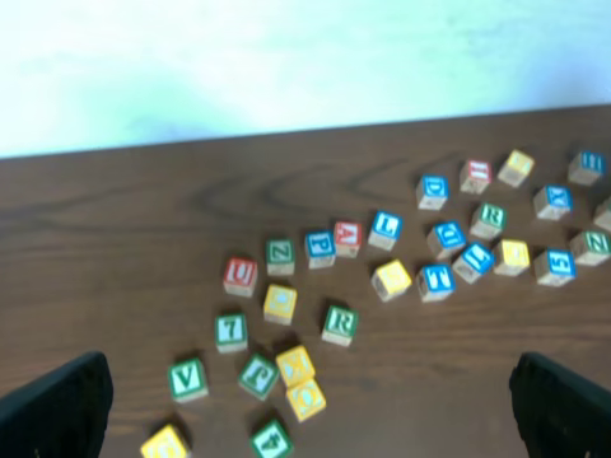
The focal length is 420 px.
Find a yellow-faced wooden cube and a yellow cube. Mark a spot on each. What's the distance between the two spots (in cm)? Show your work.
Yellow-faced wooden cube: pixel (281, 297), depth ≈ 43.7 cm
Yellow cube: pixel (295, 364), depth ≈ 40.5 cm
Offset in the image plane ≈ 6.3 cm
Depth offset = 43.7 - 40.5 = 3.2 cm
Distance = √(offset in the image plane² + depth offset²) = √(6.3² + 3.2²) = 7.1 cm
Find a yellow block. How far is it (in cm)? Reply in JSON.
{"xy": [513, 247], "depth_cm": 48.4}
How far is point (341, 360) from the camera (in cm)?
43.9
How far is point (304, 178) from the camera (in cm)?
54.8
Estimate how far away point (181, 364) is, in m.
0.397
